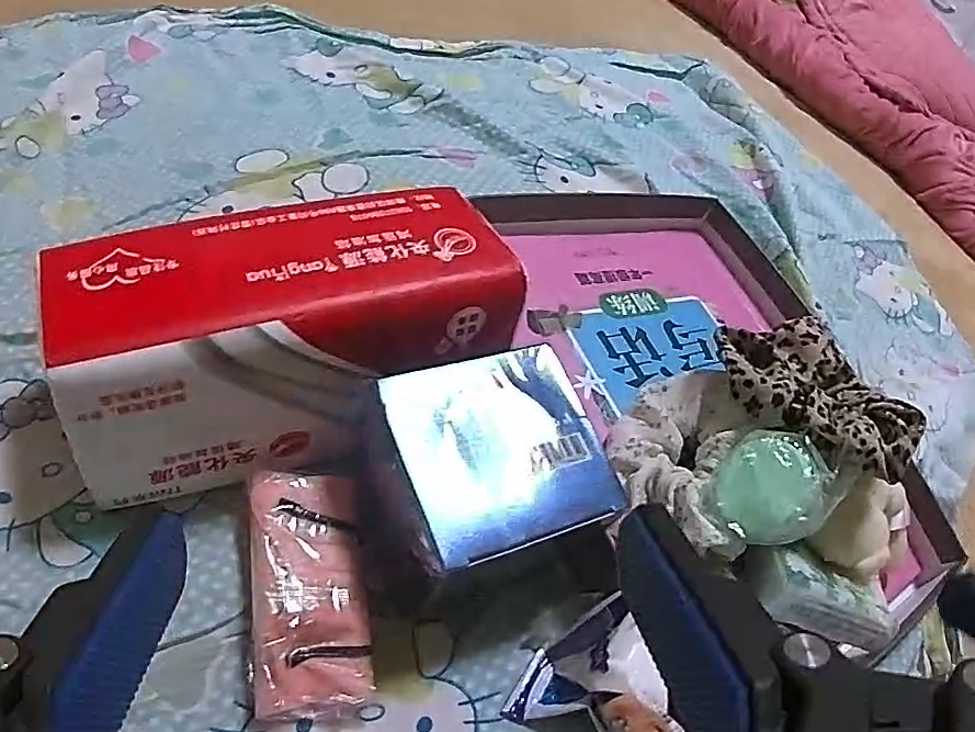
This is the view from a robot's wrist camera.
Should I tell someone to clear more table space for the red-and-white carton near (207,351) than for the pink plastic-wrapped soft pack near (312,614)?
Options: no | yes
yes

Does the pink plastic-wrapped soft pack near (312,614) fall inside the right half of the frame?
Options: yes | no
no

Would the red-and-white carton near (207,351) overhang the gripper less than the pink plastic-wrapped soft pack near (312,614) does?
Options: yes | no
no

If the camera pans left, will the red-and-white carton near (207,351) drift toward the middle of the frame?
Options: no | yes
yes

